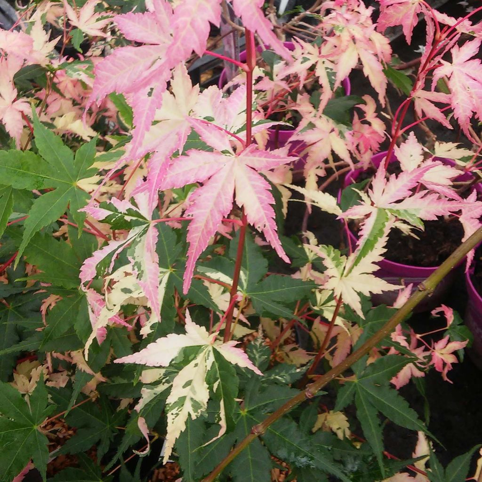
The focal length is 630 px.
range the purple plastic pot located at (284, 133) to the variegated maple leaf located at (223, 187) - 45.7 cm
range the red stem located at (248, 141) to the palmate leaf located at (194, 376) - 13.0 cm
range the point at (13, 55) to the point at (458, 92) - 31.8 cm
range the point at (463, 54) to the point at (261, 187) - 19.1 cm
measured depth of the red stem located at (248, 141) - 31.5 cm
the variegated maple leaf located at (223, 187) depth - 30.5 cm
